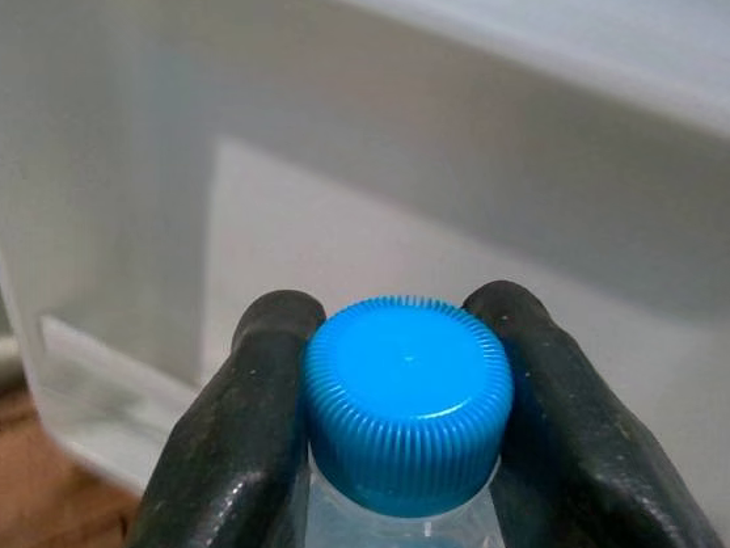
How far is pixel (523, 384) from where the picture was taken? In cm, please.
Maybe 6.9 cm.
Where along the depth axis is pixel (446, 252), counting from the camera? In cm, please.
Maybe 22.6 cm.
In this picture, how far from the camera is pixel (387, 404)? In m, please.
0.066 m.
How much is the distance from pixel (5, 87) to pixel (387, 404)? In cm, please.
Around 21.5 cm.
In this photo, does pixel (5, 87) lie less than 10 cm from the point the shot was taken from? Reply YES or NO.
NO
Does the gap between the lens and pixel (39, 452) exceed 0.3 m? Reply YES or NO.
YES
